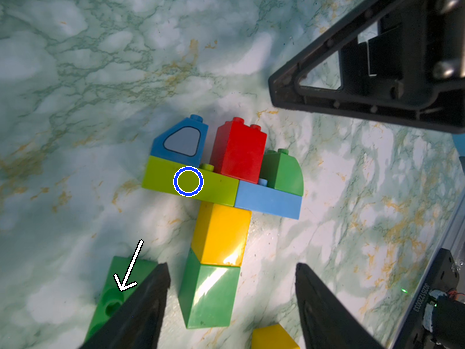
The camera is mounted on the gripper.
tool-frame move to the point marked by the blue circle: 2.7 cm to the left, 1.9 cm up, 5.0 cm forward.
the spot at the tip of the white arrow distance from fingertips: 5.9 cm.
